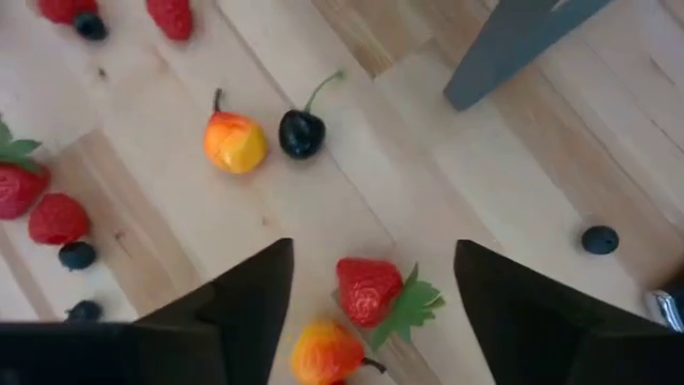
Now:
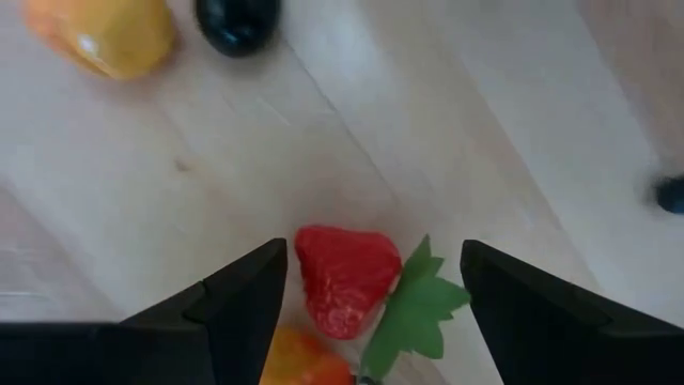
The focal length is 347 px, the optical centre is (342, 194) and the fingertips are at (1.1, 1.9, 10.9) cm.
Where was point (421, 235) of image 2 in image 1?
[412, 263]
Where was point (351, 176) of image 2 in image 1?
[366, 229]
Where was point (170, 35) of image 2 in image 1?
[265, 150]
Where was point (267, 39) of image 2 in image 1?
[317, 149]
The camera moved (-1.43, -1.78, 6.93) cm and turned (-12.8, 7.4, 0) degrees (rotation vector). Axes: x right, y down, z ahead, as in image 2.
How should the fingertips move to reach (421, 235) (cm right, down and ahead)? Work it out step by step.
In image 1: (412, 263)
Lens distortion: small
Corrected for the turn = (412, 263) rotated by (12.8, -7.4, 0) degrees = (365, 184)
Parallax in x = 365 - 421 = -56 px
Pixels from centre = 365 - 342 = 23 px
Depth = (focal length * move right - pixels from centre * move ahead) / parallax = (347 * (-1.43) - 23 * 6.93) / (-56) = (-496.21 - 159.39) / (-56) = -655.6 / (-56) = 11.7 cm
Right of the camera = (x - centre x) * depth / focal length = (421 - 342) * 11.7 / 347 = 2.7 cm
Down from the camera = (y - centre y) * depth / focal length = (235 - 194) * 11.7 / 347 = 1.4 cm
Offset = (right, down, depth) - fingertips = (2.7, 1.4, 11.7) - (1.1, 1.9, 10.9) = (1.6, -0.5, 0.8) cm
Is that point where the fingertips would close? maybe
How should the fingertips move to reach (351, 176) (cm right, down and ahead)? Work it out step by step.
In image 1: (366, 229)
Lens distortion: small
Corrected for the turn = (366, 229) rotated by (12.8, -7.4, 0) degrees = (321, 151)
Parallax in x = 321 - 351 = -30 px
Pixels from centre = 321 - 342 = -21 px
Depth = (focal length * move right - pixels from centre * move ahead) / parallax = (347 * (-1.43) - (-21) * 6.93) / (-30) = (-496.21 - (-145.53)) / (-30) = -350.68 / (-30) = 11.7 cm
Right of the camera = (x - centre x) * depth / focal length = (351 - 342) * 11.7 / 347 = 0.3 cm
Down from the camera = (y - centre y) * depth / focal length = (176 - 194) * 11.7 / 347 = -0.6 cm
Offset = (right, down, depth) - fingertips = (0.3, -0.6, 11.7) - (1.1, 1.9, 10.9) = (-0.8, -2.5, 0.8) cm
Is that point where the fingertips would close? no
